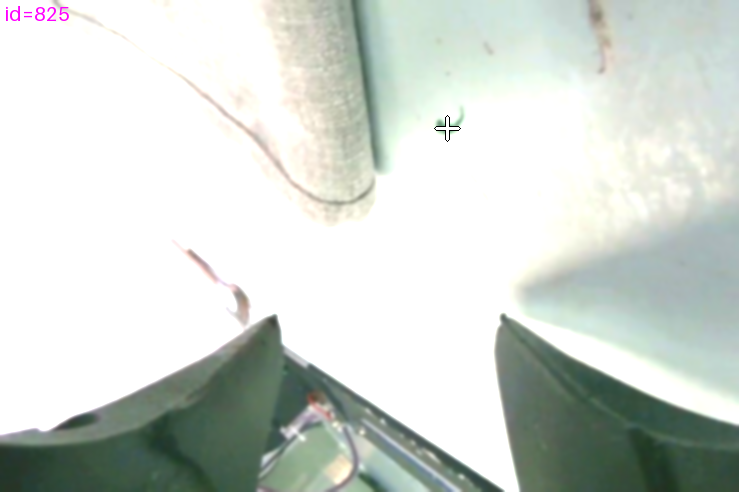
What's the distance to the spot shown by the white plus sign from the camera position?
approx. 116 mm
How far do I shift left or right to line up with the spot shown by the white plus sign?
right 15 mm
